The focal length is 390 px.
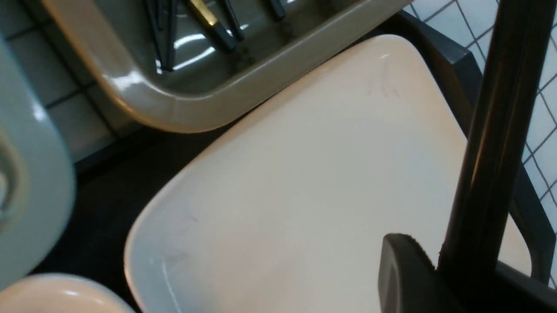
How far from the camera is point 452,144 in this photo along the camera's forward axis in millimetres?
296

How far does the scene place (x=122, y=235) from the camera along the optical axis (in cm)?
19.9

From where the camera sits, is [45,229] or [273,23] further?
[273,23]

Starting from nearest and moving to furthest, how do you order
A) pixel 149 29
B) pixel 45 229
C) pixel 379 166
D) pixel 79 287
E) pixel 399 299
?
pixel 399 299
pixel 45 229
pixel 79 287
pixel 149 29
pixel 379 166

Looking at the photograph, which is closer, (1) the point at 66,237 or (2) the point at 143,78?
(2) the point at 143,78

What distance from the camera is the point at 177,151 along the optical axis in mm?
211

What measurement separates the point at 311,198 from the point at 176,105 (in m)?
0.13

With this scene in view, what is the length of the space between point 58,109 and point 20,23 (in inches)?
1.84

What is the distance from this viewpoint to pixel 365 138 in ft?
0.87

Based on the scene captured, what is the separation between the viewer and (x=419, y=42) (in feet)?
0.94

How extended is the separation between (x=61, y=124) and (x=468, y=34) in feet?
1.06

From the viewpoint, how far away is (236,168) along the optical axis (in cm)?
22.1

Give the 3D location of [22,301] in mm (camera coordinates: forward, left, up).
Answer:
(161, 105, -57)

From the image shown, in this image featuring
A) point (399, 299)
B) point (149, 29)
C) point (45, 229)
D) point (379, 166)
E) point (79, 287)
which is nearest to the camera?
point (399, 299)

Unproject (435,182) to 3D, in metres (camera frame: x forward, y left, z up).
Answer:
(0.292, -0.115, -0.016)

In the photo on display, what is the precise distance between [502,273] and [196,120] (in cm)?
10.3

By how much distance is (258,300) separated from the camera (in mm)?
226

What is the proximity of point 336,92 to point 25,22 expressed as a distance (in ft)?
0.57

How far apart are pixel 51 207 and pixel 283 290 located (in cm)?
15.0

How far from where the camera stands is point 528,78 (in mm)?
80

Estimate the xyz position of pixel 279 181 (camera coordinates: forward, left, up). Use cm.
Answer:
(23.6, 0.1, -1.2)

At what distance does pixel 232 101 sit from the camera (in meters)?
0.14

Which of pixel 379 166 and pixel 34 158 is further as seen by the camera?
pixel 379 166
